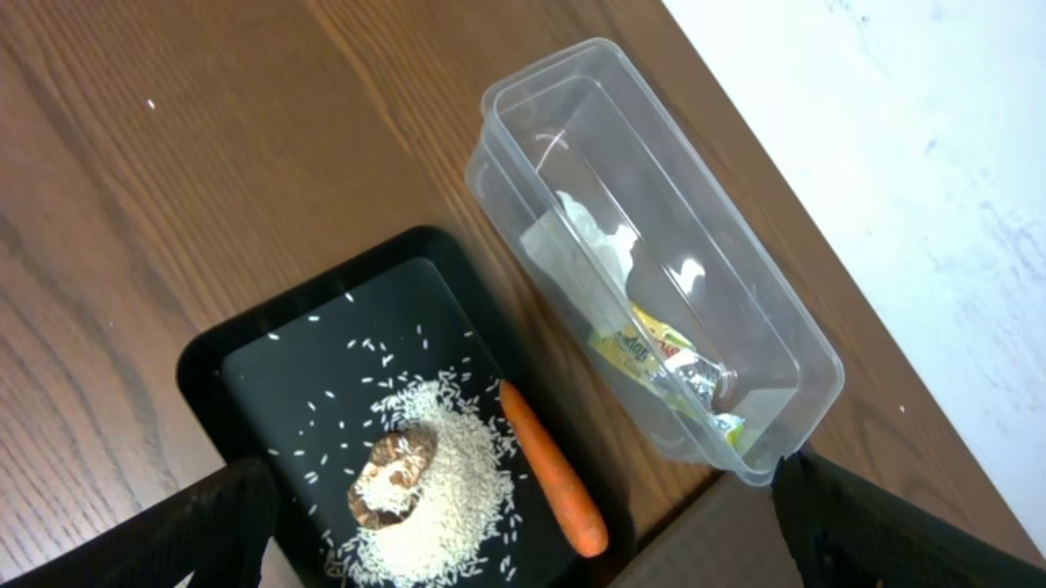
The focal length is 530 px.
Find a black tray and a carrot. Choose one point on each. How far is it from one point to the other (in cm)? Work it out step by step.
Black tray: pixel (252, 376), depth ≈ 34.0 cm
Carrot: pixel (576, 512), depth ≈ 36.8 cm
Offset across the image ≈ 23.2 cm
Depth offset = 36.8 − 34.0 = 2.8 cm
Total distance = √(offset across the image² + depth offset²) = √(23.2² + 2.8²) = 23.4 cm
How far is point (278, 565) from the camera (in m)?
0.316
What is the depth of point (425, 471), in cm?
34.9
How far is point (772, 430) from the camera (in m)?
0.391
